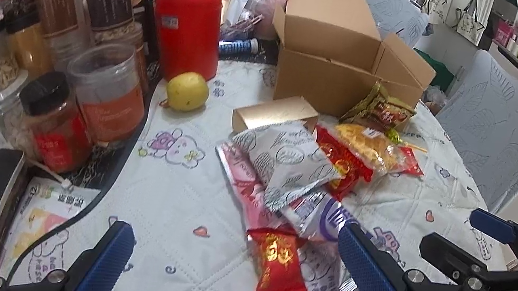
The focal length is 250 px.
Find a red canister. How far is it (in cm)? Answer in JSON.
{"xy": [188, 18], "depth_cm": 30.8}
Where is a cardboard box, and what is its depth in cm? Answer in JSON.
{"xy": [293, 108], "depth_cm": 30.4}
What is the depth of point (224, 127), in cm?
32.5
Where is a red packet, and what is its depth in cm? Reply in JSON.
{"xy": [275, 248], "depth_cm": 18.8}
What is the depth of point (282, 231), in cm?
21.3
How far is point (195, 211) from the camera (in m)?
0.236
